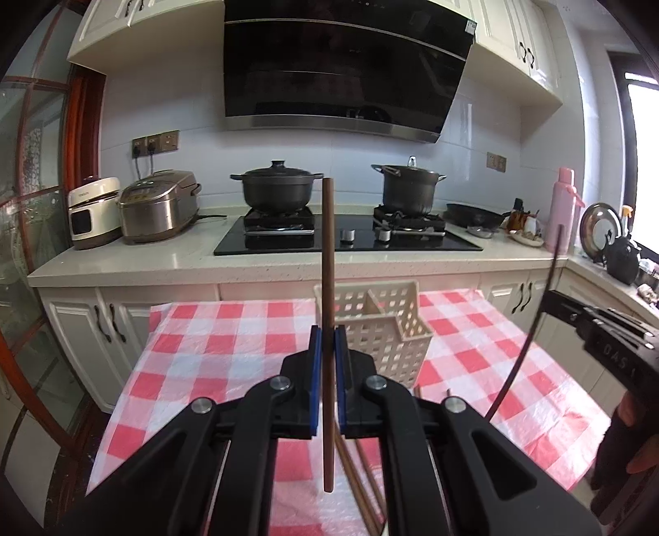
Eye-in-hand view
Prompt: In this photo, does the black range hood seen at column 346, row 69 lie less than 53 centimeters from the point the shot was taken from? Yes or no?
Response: No.

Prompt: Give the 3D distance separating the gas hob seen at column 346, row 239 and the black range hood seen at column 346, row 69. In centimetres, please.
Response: ~64.0 centimeters.

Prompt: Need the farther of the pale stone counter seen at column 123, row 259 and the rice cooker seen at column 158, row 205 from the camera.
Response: The rice cooker.

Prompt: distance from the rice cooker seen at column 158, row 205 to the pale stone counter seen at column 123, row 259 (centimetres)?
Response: ~19.9 centimeters.

